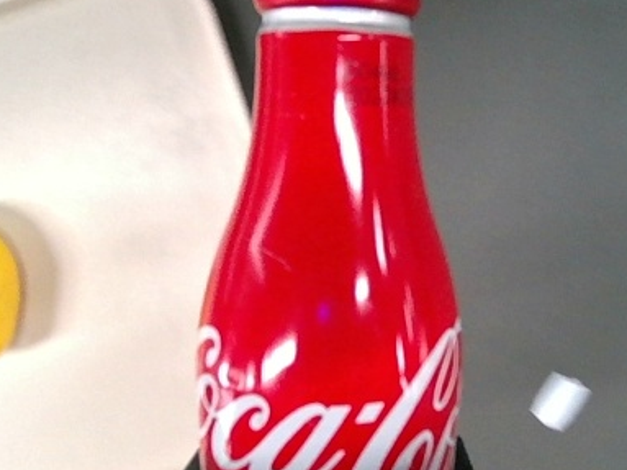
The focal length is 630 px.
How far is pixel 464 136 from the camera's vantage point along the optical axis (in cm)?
30.5

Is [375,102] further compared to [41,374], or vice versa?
[41,374]

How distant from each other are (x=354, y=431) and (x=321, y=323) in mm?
19

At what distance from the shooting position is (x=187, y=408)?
352mm

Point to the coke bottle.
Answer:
[333,318]

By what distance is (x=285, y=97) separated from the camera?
0.339ft

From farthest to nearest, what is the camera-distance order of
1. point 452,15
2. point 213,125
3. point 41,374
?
1. point 41,374
2. point 213,125
3. point 452,15

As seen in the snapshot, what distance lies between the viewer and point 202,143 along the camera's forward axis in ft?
1.038

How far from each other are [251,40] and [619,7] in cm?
17.3

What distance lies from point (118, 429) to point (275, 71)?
307mm

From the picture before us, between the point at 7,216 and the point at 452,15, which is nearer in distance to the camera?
the point at 452,15

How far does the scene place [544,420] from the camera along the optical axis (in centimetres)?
33.7

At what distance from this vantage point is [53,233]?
337mm

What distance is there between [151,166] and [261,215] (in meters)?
0.231

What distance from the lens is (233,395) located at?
0.106 meters

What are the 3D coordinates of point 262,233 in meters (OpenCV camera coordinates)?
(-0.008, 0.000, 0.105)

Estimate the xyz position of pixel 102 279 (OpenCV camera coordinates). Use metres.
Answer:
(-0.110, 0.023, 0.340)

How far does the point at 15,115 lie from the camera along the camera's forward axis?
32.3 cm
